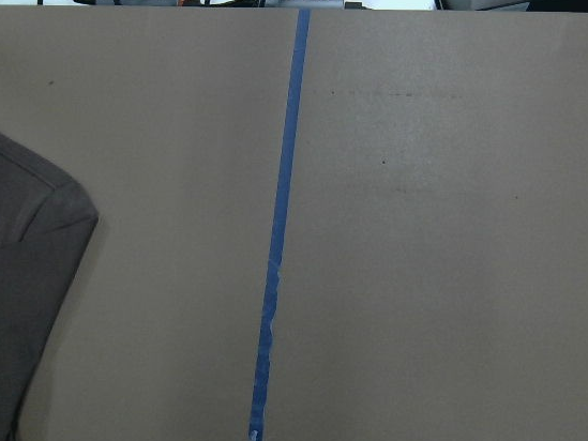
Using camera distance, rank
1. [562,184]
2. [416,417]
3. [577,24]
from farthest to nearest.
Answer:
[577,24]
[562,184]
[416,417]

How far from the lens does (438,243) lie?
0.37 meters

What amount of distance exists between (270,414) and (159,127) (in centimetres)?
24.1

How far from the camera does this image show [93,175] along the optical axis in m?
0.41

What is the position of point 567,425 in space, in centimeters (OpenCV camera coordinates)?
(17.9, 13.5, 33.1)

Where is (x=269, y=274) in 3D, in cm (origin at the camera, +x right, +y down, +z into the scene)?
(-1.9, 4.1, 37.2)

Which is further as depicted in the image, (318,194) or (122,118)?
(122,118)

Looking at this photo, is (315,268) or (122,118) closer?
(315,268)

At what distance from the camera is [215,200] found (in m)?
0.39

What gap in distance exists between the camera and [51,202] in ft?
1.32

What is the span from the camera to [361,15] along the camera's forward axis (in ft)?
1.36

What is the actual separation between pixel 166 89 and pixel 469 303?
0.969 ft

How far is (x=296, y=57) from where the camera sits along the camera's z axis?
0.41 m

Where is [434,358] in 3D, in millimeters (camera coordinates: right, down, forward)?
(97, 95, 348)

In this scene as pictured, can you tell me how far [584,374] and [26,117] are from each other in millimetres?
477

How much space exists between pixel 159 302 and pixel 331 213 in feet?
0.48

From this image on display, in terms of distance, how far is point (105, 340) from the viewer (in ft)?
1.22

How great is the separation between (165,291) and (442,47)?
29.5 centimetres

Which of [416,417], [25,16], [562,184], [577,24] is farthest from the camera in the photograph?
[25,16]

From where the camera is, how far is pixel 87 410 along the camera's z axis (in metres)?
0.36

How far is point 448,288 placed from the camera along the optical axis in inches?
14.10

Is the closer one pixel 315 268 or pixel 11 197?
pixel 315 268

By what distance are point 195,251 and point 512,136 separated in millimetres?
259
